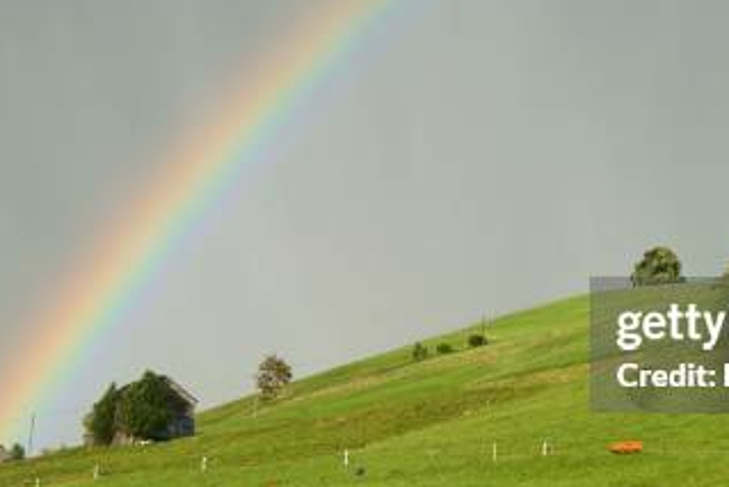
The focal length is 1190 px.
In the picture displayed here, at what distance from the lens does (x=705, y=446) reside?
63031 mm

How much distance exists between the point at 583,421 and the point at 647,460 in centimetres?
1878

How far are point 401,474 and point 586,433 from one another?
1436 centimetres

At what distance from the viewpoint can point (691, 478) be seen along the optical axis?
174ft

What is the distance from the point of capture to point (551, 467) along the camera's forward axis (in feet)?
200

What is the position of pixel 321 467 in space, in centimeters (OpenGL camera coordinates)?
(-259, -1371, -7411)

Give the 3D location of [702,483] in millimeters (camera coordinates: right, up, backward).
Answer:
(14762, -10492, -51406)

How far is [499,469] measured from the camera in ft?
204

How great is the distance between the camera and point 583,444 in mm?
69704

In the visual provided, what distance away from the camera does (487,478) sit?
194 feet

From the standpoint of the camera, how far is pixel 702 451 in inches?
2377

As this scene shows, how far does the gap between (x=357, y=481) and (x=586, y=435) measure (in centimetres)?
1623

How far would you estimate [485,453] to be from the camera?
6977cm

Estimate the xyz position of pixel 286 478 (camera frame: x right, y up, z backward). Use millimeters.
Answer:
(-4426, -13616, -70238)

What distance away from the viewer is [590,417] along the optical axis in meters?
79.2
